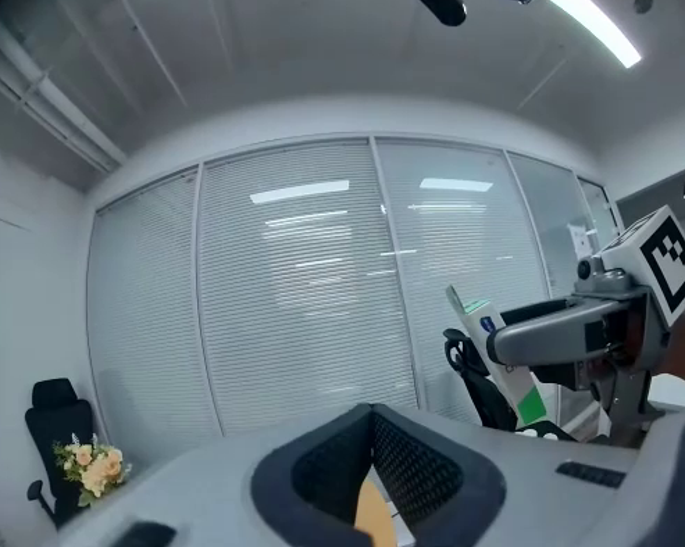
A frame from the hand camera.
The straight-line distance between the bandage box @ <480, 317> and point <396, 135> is 154.0 centimeters.
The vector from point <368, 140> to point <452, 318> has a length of 123.8 centimeters.
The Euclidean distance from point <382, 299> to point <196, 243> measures 109.9 centimeters.
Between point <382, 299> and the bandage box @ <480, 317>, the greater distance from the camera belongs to point <382, 299>.
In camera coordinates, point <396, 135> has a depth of 129.4 centimeters.
